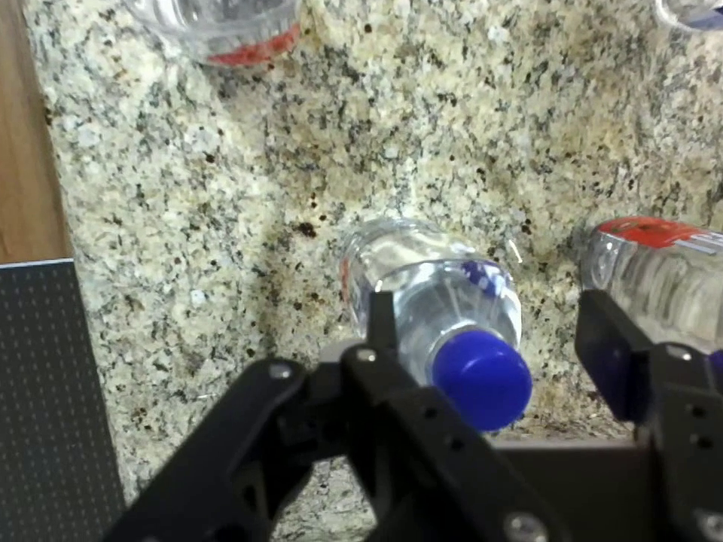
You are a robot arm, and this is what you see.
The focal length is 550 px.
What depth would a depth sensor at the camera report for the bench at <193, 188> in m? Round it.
0.32 meters

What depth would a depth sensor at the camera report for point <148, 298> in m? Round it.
0.33 meters

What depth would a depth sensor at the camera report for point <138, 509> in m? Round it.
0.08 meters

